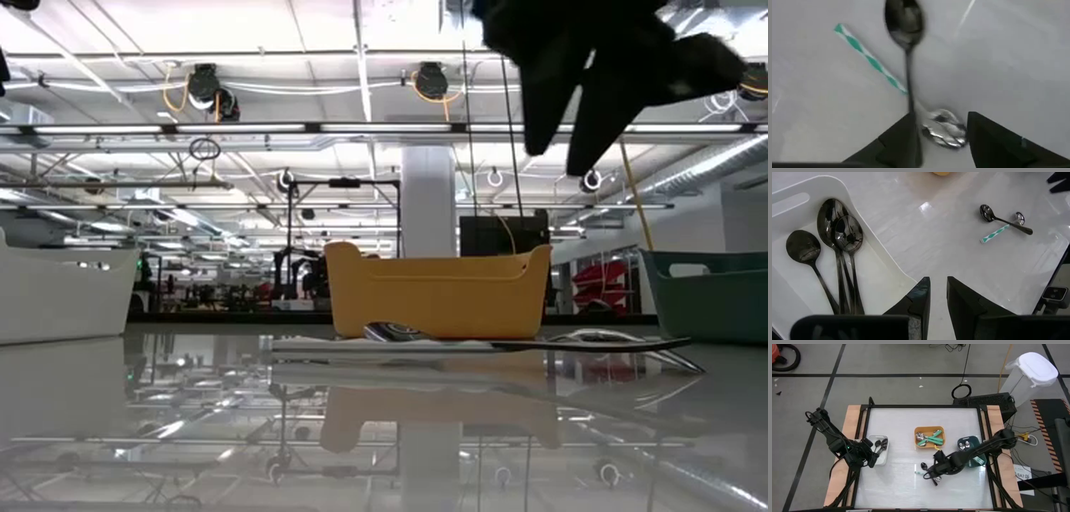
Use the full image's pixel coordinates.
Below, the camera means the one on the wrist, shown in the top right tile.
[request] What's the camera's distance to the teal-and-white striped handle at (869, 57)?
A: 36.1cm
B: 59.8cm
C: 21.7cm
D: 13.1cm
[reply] C
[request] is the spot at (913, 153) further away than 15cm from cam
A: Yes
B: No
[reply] B
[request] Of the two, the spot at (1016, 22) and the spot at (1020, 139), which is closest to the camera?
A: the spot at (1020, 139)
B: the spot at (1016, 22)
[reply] A
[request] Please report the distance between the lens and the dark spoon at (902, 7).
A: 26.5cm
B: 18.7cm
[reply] B
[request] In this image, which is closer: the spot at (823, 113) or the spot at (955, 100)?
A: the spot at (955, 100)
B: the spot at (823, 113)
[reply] A
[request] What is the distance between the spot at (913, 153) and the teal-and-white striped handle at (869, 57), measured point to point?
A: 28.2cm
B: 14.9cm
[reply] B
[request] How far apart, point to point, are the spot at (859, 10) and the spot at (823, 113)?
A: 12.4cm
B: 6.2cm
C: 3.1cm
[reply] A
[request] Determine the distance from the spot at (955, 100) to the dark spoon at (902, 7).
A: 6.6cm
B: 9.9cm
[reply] B
